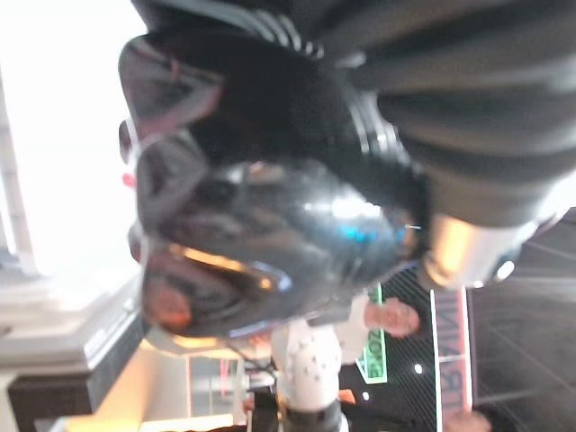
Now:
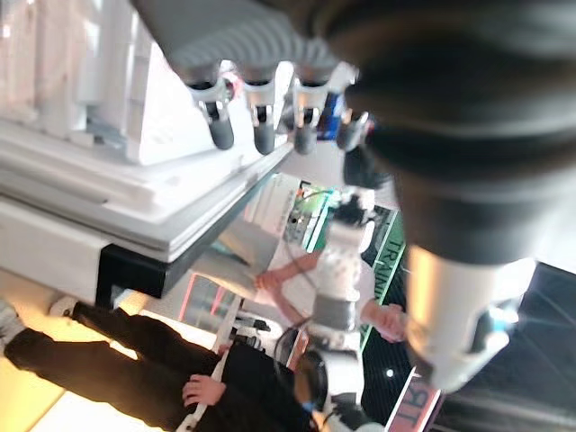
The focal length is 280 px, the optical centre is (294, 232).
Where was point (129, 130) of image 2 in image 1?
[18, 245]
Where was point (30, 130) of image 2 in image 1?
out of view
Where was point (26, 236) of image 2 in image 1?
out of view
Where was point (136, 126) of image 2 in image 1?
[24, 239]
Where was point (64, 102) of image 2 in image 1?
out of view
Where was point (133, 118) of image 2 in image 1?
[19, 232]
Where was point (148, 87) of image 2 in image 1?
[25, 197]
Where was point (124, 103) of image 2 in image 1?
[5, 221]
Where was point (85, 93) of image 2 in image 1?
out of view
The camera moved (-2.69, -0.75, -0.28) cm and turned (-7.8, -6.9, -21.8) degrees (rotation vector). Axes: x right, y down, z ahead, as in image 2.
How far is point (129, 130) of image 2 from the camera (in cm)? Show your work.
In image 1: (18, 245)
Lens distortion: small
Corrected for the turn = (18, 245) rotated by (7.8, 6.9, 21.8) degrees = (91, 118)
Disparity in x = 91 - 129 = -38 px
Pixels from centre = 91 - 294 = -203 px
Depth = (focal length · move right - pixels from centre · move ahead) / disparity = (280 · (-2.69) - (-203) · (-0.28)) / (-38) = (-753.2 - 56.84) / (-38) = -810.04 / (-38) = 21.3 cm
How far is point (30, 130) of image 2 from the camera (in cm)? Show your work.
In image 1: out of view, so can't triangulate
Depth ≈ 21.7 cm
